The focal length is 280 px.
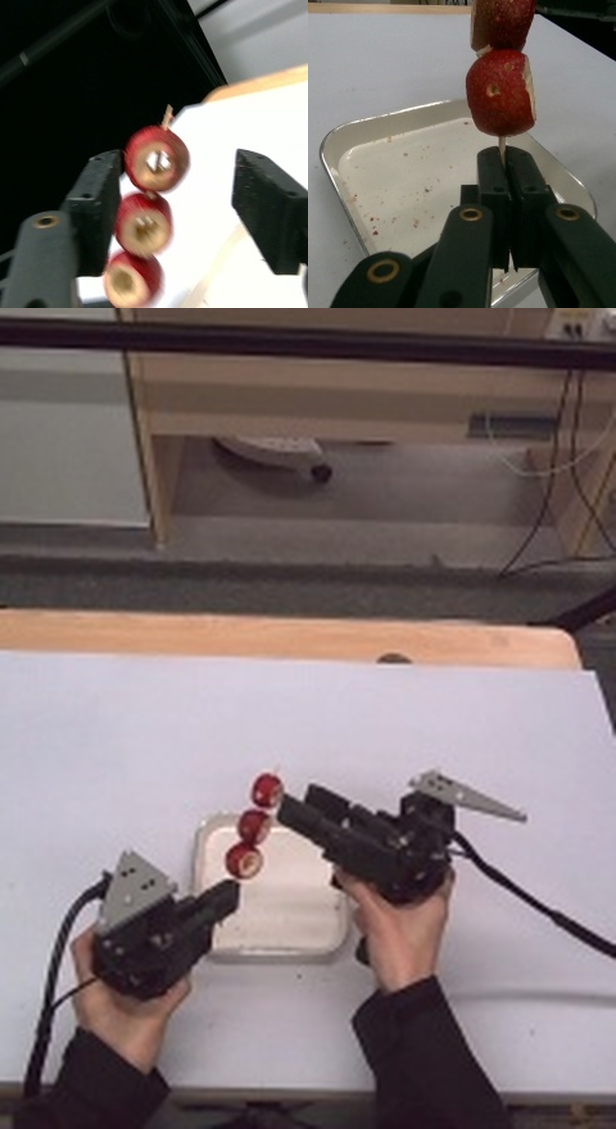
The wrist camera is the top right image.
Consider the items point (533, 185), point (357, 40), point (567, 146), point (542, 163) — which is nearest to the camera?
point (533, 185)

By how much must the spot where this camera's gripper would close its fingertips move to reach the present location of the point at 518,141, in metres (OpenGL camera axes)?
(0.034, 0.017, -0.123)

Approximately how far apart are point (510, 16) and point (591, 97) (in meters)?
0.306

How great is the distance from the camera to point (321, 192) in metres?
0.177

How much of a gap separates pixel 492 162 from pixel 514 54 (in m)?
0.036

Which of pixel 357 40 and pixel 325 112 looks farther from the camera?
pixel 357 40

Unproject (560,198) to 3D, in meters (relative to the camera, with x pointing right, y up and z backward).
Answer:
(0.075, -0.034, -0.209)

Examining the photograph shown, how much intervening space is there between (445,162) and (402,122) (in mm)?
48

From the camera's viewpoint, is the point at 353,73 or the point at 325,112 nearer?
the point at 325,112

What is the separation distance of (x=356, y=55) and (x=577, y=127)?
9.92 inches

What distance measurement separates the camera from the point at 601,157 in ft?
0.861

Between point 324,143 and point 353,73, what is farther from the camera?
point 353,73

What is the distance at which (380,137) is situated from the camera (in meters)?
0.216

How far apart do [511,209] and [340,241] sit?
0.117 meters

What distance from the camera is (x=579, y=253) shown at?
0.056 metres

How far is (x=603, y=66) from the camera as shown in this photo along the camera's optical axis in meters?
0.443

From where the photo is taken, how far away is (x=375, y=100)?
0.832 ft

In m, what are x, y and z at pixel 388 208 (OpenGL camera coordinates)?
(-0.046, -0.034, -0.174)

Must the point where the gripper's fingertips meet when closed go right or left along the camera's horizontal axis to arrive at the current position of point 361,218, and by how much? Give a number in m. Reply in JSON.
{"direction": "left", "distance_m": 0.074}

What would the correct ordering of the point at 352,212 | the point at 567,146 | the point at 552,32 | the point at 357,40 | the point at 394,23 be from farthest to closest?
the point at 552,32 → the point at 394,23 → the point at 357,40 → the point at 567,146 → the point at 352,212

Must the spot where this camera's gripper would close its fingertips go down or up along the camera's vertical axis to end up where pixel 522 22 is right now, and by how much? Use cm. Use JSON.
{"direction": "up", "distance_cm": 4.8}

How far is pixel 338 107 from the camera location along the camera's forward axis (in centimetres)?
23.8

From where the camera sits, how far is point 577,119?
303mm

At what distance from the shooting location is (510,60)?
0.085m

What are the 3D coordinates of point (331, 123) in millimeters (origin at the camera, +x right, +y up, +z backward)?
(-103, 24, -222)

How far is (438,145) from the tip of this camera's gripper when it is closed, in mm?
117

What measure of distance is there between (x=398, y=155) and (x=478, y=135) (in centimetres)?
7.3
